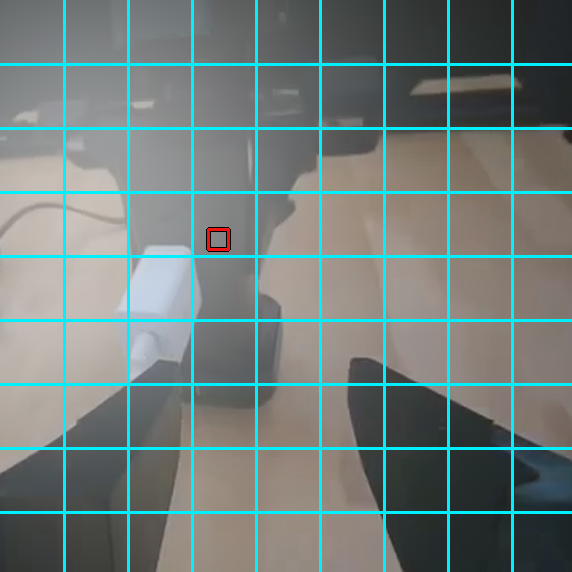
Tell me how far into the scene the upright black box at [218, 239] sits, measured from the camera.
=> 24.7cm
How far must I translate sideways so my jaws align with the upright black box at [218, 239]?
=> Left 0.8cm
